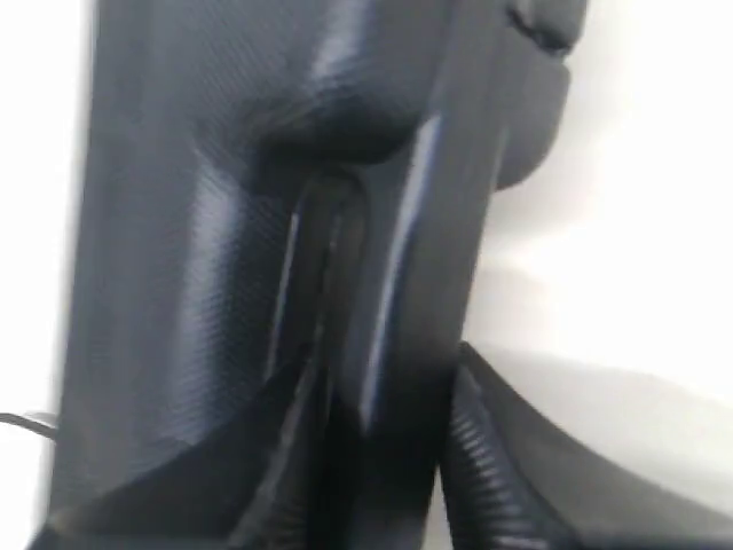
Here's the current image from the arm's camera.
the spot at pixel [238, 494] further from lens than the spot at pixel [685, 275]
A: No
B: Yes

A

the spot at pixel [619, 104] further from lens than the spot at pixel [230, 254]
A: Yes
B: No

A

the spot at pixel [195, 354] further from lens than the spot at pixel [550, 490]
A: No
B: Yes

B

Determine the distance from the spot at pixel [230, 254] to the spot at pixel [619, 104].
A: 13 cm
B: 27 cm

A

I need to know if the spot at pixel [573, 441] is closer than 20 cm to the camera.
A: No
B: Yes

B

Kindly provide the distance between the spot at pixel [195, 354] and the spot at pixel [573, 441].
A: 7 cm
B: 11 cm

A

